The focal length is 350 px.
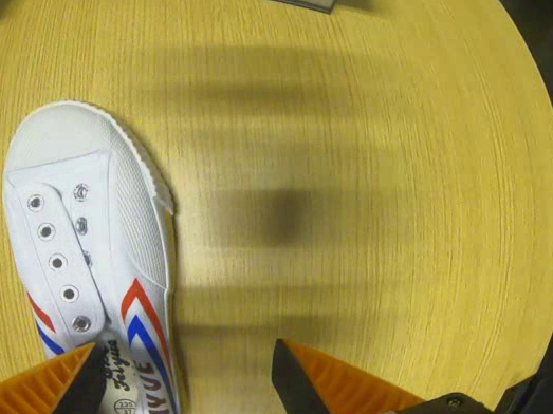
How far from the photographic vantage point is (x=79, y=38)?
18.3 cm

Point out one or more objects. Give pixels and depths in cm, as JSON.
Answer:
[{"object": "white shoe", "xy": [97, 263], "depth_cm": 14.6}, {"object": "worktop", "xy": [345, 189], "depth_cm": 21.1}, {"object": "round wooden table", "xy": [345, 136], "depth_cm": 21.0}]

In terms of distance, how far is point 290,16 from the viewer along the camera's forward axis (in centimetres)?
20.4

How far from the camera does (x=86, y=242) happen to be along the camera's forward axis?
0.145 metres

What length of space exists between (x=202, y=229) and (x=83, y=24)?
0.186m

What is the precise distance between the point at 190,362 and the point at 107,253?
0.109 meters

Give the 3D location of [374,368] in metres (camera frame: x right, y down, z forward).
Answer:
(0.078, 0.129, 0.219)

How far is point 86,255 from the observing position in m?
0.145

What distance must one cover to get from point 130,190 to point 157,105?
0.075m

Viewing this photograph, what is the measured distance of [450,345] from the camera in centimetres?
22.9

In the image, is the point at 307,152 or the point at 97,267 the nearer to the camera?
the point at 97,267

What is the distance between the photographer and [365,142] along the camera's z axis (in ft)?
0.697

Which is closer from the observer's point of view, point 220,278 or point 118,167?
point 118,167

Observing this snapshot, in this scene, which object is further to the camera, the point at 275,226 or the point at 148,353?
the point at 275,226

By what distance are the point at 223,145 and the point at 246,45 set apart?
0.078 meters

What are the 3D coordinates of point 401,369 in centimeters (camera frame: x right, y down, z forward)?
(10.2, 13.4, 22.3)

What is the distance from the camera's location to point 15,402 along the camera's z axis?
0.072 meters

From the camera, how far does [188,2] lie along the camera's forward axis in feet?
0.637
